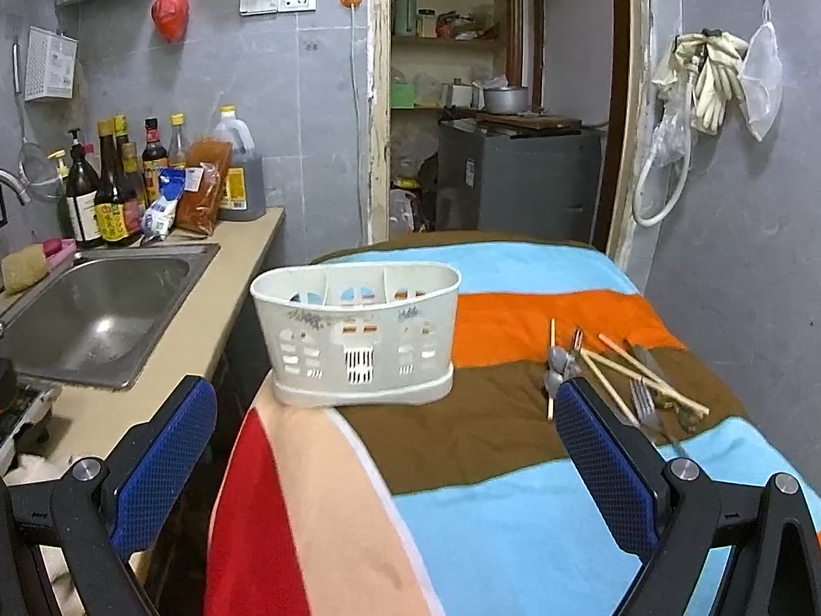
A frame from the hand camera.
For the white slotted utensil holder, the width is 18 cm.
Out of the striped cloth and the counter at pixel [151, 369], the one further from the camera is the counter.
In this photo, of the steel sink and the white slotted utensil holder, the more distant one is the steel sink.
